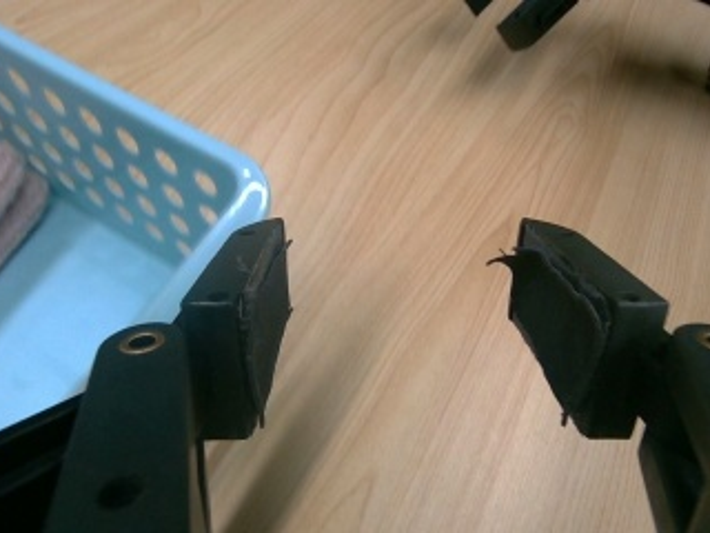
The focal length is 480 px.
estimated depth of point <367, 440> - 182 mm
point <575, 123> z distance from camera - 297 mm
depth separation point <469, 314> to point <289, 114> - 52 mm
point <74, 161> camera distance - 181 mm
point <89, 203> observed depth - 203 mm
